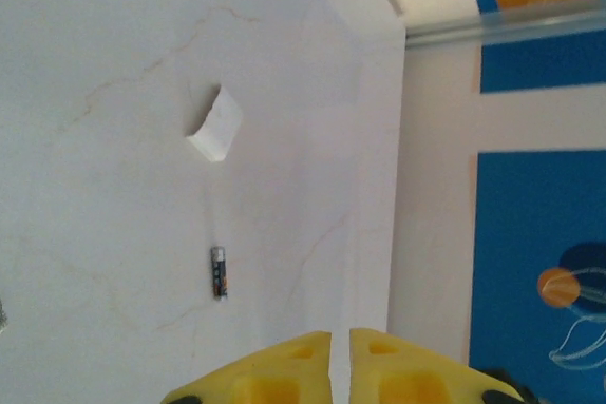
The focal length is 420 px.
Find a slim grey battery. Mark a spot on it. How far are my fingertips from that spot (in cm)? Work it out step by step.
Where the fingertips would meet: pixel (341, 348), depth ≈ 9.4 cm
Slim grey battery: pixel (220, 285), depth ≈ 32.9 cm
Ahead = object depth - fingertip depth = 32.9 - 9.4 = 23.5 cm
Right of the fingertips ≈ -9.2 cm
Down from the fingertips ≈ 3.7 cm
Distance = √(ahead² + right² + down²) = √(23.5² + (-9.2)² + 3.7²) = 25.5 cm
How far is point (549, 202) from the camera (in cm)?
69.5
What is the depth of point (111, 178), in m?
0.252
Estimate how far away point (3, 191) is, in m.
0.202
